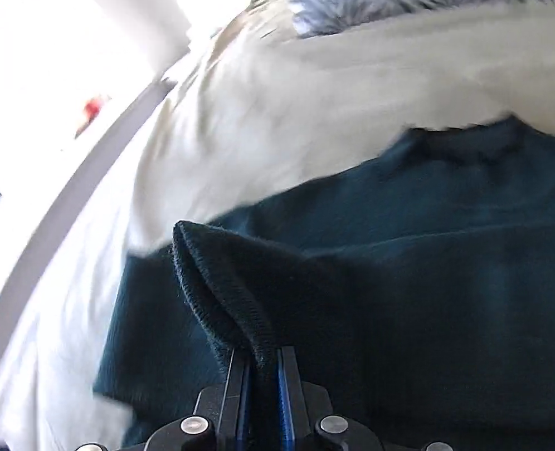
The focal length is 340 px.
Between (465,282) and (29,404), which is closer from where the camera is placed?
(465,282)

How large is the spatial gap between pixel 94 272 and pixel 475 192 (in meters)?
0.42

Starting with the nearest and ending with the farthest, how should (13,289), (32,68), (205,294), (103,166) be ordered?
(205,294) → (13,289) → (103,166) → (32,68)

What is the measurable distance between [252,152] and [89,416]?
326 mm

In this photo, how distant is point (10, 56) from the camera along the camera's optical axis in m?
1.49

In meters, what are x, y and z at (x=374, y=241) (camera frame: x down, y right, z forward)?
(0.009, 0.063, 0.219)

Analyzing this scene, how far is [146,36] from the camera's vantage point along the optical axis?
162.3cm

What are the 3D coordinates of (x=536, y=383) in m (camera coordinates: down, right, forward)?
(0.068, 0.123, 0.114)

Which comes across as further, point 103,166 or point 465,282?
point 103,166

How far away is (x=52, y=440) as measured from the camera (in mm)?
237

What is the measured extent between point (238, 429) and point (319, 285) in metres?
0.10

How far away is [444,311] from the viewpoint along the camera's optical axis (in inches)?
6.32

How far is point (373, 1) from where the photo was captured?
0.54 meters

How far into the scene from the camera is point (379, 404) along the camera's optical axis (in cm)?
14.5

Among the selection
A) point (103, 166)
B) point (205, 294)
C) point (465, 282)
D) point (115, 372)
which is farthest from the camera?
point (103, 166)

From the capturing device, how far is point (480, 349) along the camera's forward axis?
0.461 ft

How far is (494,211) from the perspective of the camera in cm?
18.9

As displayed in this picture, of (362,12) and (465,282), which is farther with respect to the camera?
(362,12)

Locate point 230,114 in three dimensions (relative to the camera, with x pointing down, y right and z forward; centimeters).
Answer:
(-17.5, -7.1, 51.8)

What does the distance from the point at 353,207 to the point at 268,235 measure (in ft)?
0.22

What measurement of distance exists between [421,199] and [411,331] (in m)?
0.10

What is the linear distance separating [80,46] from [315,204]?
6.812 feet

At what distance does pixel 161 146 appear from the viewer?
0.57 meters
